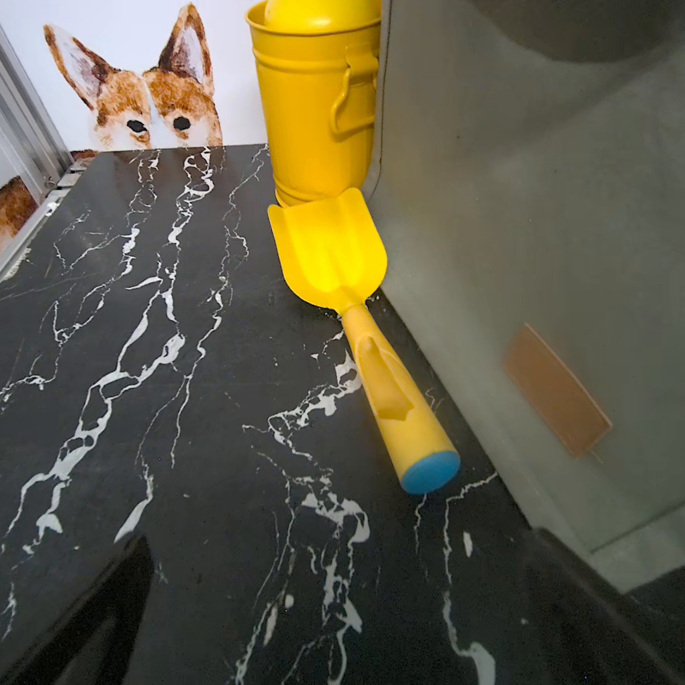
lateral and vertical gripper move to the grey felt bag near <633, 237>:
8 centimeters to the right, 6 centimeters up
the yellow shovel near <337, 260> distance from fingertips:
18 centimeters
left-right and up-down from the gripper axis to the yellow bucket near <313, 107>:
2 centimeters to the left, 10 centimeters up
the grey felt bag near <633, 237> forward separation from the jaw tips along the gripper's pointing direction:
4 centimeters
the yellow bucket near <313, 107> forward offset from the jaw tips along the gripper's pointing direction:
21 centimeters
